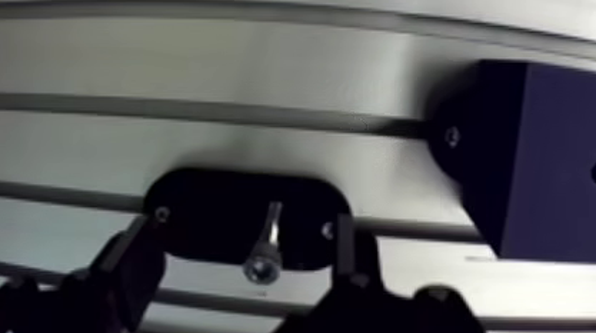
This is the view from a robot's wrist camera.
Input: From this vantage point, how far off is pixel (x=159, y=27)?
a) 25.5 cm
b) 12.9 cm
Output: a
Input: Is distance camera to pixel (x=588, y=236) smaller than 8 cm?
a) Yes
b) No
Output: b
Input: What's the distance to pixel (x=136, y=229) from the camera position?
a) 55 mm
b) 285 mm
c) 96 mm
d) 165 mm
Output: d
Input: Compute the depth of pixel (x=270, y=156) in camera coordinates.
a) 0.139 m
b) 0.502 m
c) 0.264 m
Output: c
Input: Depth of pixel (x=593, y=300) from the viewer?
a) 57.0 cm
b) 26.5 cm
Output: b
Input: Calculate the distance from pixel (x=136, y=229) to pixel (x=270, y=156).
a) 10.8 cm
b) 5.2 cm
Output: a
